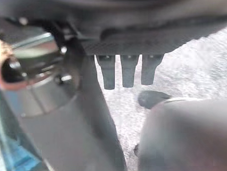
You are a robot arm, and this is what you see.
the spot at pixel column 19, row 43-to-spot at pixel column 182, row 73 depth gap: 54.7 centimeters
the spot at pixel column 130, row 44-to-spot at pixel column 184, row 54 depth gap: 52.2 centimeters
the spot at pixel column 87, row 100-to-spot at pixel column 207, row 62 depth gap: 51.8 centimeters
